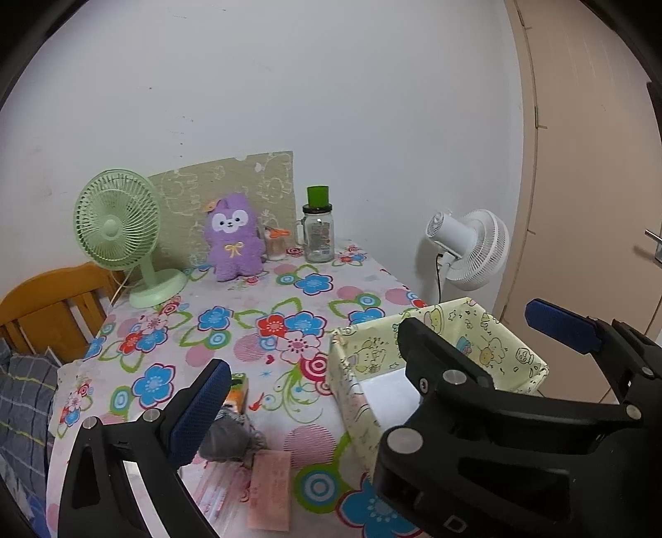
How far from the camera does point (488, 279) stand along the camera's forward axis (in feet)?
2.249

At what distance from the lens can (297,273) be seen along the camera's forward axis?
0.593 m

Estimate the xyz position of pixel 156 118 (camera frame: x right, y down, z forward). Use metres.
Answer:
(-0.462, -0.444, 0.428)

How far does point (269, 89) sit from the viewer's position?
50.5 centimetres

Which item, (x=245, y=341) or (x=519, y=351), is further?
(x=245, y=341)

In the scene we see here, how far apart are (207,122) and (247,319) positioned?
0.518 meters

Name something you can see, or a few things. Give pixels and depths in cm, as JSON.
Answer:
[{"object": "small green-and-orange box", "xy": [238, 391], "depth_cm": 25.9}, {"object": "pink packet", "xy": [269, 488], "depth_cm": 18.6}]

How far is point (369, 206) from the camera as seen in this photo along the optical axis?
76.9cm

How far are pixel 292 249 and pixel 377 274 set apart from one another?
273 millimetres

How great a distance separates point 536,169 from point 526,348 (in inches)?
42.41

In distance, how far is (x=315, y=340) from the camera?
0.394 meters

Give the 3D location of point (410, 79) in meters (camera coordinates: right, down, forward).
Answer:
(0.249, -0.681, 0.588)

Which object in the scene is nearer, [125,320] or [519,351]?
[519,351]

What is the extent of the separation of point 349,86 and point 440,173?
43.9cm

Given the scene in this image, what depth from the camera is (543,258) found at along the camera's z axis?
86.0 centimetres

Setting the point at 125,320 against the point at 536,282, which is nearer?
the point at 125,320

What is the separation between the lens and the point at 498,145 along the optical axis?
31.43 inches

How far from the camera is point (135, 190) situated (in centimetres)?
34.5
